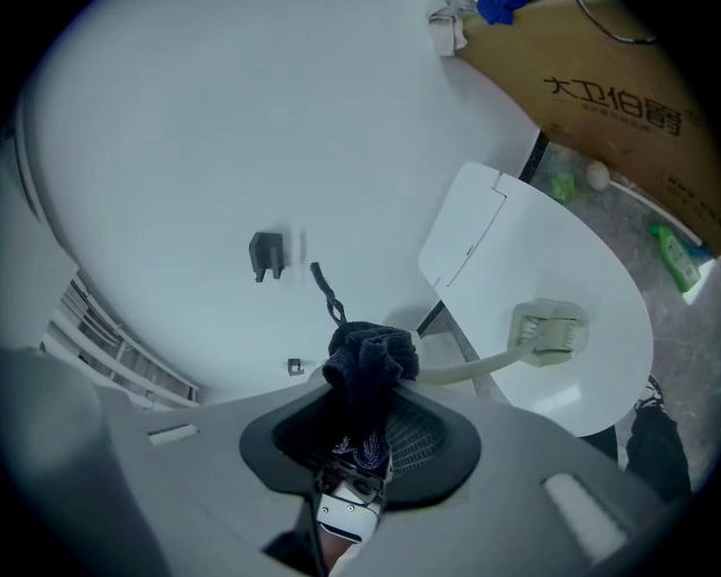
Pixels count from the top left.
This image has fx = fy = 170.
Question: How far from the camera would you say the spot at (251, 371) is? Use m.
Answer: 1.442

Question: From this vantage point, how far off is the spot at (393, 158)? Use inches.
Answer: 18.2

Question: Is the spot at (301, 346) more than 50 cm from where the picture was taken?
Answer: yes

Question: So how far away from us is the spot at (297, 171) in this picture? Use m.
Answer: 0.448

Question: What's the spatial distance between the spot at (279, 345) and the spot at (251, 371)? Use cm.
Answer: 68.8

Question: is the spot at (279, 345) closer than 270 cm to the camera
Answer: yes

